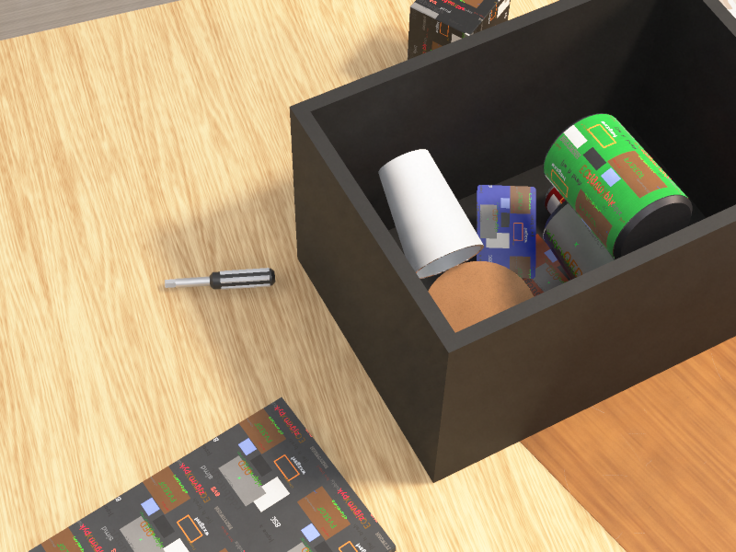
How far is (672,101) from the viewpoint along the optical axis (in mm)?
1326

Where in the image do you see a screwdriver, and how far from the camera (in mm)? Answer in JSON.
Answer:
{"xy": [228, 280], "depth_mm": 1296}

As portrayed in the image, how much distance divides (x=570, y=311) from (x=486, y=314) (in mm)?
162

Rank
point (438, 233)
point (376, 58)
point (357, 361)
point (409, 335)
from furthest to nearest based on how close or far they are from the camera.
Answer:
point (376, 58), point (357, 361), point (438, 233), point (409, 335)

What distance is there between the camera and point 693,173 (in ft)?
4.41

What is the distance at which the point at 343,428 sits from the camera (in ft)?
4.04

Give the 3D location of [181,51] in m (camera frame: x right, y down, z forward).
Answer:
(-0.194, -0.234, 1.471)

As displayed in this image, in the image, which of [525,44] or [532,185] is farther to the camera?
[532,185]

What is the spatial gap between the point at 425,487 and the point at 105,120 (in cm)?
50.6

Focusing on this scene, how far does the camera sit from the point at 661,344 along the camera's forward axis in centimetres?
121.3

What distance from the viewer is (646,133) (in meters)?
1.40

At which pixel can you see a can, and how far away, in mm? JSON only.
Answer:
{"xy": [615, 185], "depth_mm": 1101}

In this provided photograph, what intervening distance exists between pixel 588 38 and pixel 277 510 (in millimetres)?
495

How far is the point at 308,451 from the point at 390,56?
0.47 meters

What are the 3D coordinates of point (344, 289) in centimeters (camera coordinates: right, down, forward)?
(-2.0, 1.1, 121.5)

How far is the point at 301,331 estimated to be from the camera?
1.28m

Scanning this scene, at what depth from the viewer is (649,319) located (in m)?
1.16

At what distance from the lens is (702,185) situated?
4.390 feet

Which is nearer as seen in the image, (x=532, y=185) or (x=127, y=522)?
(x=127, y=522)
